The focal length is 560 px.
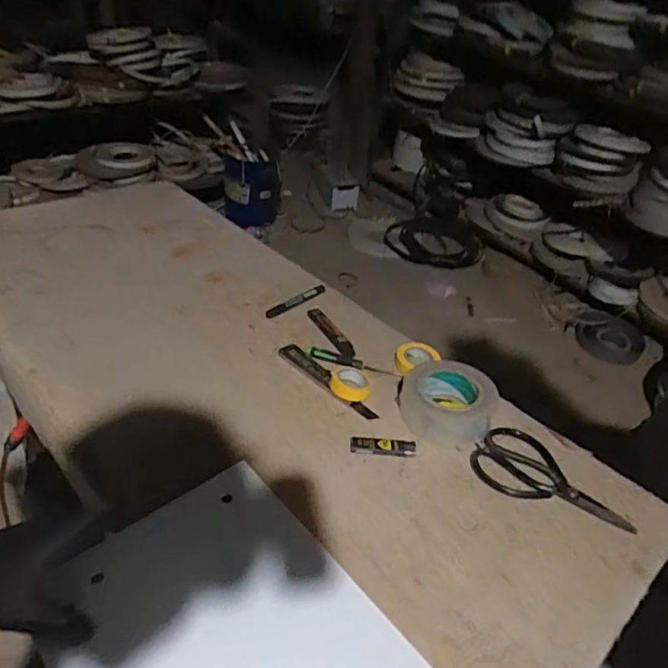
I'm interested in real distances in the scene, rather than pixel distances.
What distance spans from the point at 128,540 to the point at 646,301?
7.441ft

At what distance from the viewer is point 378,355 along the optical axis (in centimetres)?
89.6

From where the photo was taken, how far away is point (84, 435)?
2.294ft

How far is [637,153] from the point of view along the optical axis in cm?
213.9

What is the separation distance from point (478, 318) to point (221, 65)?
148.4 cm

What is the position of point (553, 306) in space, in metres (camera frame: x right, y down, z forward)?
(0.970, -0.123, 2.496)

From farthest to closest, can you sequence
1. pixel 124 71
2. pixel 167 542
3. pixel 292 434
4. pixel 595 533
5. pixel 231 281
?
pixel 124 71 → pixel 231 281 → pixel 292 434 → pixel 595 533 → pixel 167 542

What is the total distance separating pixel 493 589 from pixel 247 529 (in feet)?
0.847

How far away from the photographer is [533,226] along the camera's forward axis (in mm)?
2682

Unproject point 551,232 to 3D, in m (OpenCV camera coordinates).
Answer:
(1.014, -0.473, 2.627)

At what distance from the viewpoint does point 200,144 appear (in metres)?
2.660

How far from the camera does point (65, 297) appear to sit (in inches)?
35.14

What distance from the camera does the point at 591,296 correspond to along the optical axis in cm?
245.3

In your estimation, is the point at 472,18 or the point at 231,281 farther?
the point at 472,18

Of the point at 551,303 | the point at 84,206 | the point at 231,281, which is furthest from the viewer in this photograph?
the point at 551,303

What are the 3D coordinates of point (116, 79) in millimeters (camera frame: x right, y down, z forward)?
(-828, -966, 2144)

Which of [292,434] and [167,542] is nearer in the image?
[167,542]

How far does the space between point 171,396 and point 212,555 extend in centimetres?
27.7

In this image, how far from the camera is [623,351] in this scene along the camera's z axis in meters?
2.341

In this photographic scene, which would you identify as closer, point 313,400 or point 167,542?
point 167,542

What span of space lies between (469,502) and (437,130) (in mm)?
2422

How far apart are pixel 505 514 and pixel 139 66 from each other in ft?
7.223

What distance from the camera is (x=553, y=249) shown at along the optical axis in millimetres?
2671
